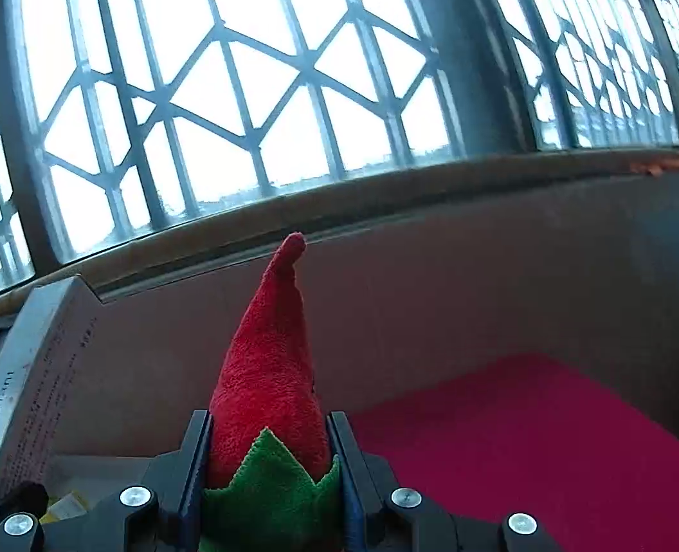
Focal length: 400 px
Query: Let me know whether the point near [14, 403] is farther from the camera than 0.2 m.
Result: No.
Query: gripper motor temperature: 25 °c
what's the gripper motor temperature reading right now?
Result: the gripper motor is at 25 °c.
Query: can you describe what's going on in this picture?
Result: a black gripper is holding a soft plush toy shaped like a chili pepper, with its tip pointing up. behind it there's a plain wall or panel with a flat surface leaning into view on the right and a printed box on the left. bright windows with a patterned metal grille run along the top.
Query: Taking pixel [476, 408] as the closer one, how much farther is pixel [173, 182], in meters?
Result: 0.154 m.
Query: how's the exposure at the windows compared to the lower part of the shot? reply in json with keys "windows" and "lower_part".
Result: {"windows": "overexposed", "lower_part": "dim"}
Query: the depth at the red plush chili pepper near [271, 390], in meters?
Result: 0.112 m.
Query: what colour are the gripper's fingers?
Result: black, with silver screws
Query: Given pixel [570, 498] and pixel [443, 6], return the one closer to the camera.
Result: Pixel [570, 498].
